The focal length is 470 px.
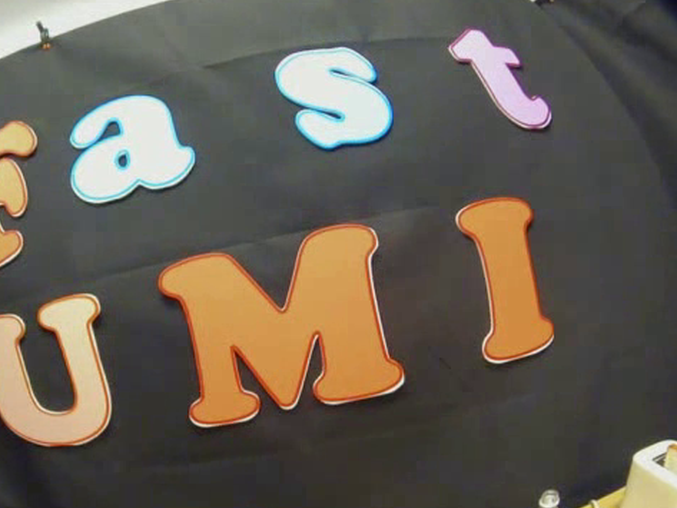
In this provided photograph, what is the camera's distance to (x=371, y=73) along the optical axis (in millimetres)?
802

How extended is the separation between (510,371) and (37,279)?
852 millimetres

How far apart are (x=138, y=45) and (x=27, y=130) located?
1.013 feet

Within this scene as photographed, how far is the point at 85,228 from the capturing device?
706 mm

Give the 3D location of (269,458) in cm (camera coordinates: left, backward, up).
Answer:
(9.0, -67.5, -37.1)

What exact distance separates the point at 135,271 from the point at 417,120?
1.914 ft

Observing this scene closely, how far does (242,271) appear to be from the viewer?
0.704 m

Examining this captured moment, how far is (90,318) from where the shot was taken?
67.3 centimetres

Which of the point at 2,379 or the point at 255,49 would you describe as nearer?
the point at 2,379

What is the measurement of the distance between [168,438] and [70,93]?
780 mm

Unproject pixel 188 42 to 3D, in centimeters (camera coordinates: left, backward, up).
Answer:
(23.7, -80.9, 49.2)

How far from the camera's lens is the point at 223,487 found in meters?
0.661

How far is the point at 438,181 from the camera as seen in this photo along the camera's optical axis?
0.778 metres

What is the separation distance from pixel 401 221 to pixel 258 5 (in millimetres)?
571

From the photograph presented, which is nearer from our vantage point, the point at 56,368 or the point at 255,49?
the point at 56,368

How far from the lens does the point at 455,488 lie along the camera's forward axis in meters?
0.691

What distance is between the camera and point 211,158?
74.7 cm

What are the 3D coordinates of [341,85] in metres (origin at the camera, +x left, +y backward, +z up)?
(-0.037, -0.790, 0.339)

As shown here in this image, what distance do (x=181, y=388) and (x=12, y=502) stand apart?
52.9 cm

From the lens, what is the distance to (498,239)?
2.545 ft
